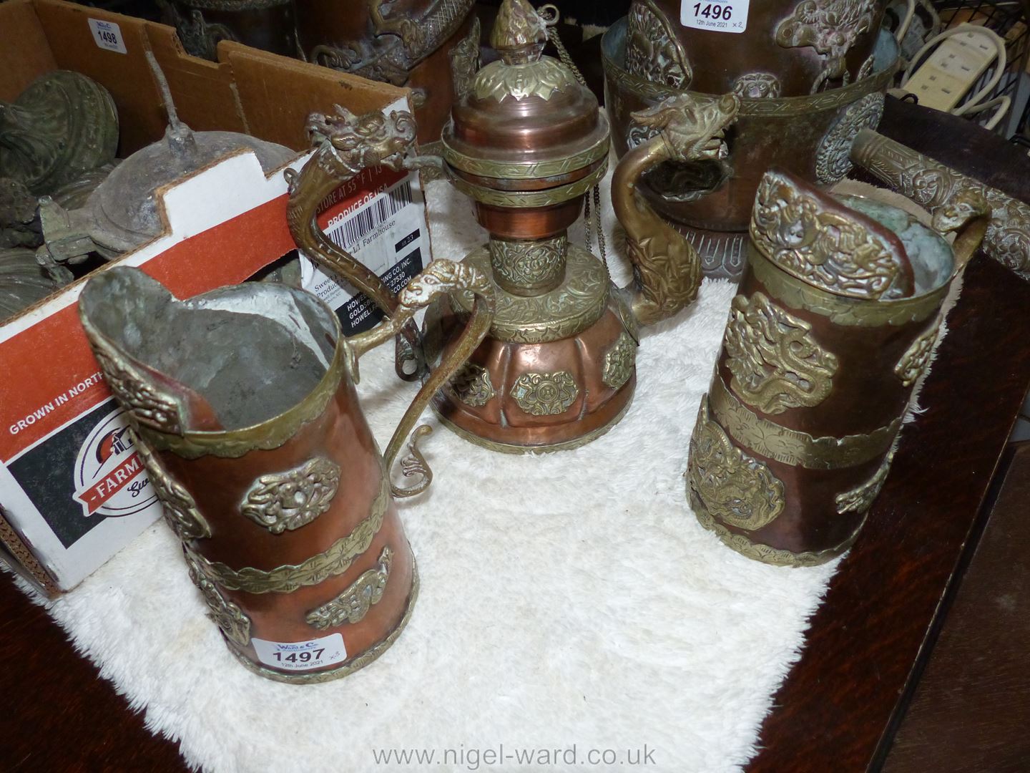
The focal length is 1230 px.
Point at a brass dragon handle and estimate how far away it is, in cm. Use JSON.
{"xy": [643, 224], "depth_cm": 62.6}
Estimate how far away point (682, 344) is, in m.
0.744
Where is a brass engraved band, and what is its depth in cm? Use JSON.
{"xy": [306, 567], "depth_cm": 51.9}
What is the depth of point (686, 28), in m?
0.682
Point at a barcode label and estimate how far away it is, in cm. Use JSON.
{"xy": [371, 242], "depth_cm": 73.0}
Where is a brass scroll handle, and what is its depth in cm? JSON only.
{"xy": [439, 375], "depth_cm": 55.8}
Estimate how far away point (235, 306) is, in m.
0.544
